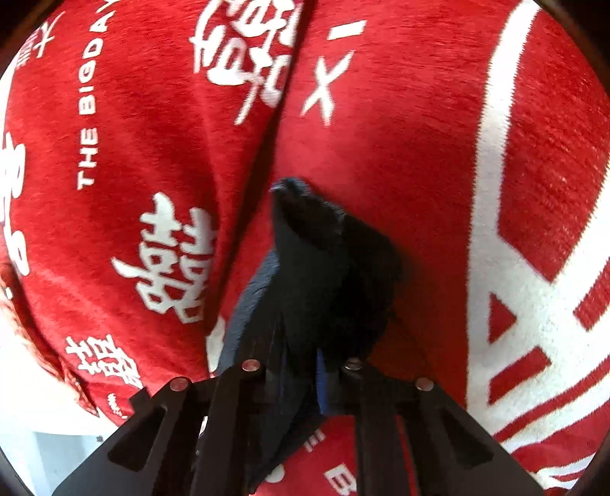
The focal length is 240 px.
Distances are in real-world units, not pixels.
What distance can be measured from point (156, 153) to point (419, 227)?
28.3 centimetres

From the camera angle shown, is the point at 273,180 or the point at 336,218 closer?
the point at 336,218

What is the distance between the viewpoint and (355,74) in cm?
12.0

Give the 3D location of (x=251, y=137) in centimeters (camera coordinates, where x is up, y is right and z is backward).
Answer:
(12.6, -4.9, -21.7)

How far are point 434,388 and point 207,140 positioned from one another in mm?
283

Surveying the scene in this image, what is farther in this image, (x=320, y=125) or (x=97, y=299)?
(x=97, y=299)

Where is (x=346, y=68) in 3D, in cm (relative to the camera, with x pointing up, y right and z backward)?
(13.8, 3.4, -12.6)

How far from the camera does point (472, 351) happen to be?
8.2 cm

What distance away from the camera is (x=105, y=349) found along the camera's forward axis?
42.4 centimetres

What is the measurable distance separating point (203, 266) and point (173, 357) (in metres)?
0.237

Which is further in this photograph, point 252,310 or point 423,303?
point 252,310

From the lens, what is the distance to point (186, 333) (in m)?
0.364

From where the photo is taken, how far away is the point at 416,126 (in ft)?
0.303

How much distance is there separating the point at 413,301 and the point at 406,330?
0.019 m

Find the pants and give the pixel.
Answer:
(324, 268)

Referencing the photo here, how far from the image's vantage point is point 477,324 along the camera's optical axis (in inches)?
3.17

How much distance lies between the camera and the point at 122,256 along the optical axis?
0.911ft

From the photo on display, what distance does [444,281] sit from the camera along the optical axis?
0.096m
